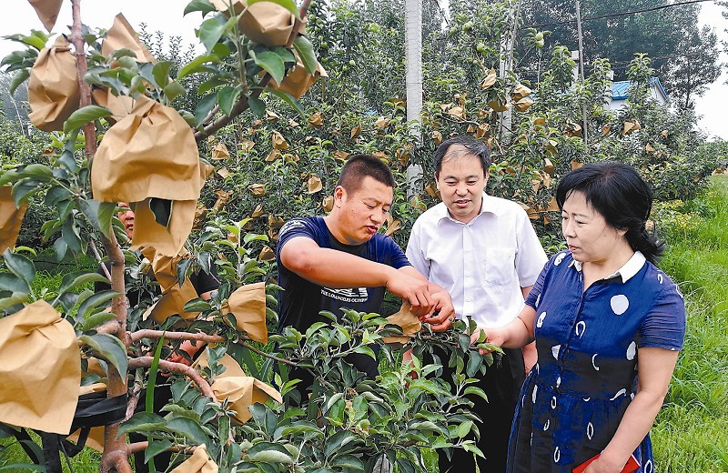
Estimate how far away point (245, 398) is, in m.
0.956
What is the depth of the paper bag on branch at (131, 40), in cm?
87.9
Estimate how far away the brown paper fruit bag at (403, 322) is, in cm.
131.2
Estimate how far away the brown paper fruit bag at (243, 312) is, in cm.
109.7
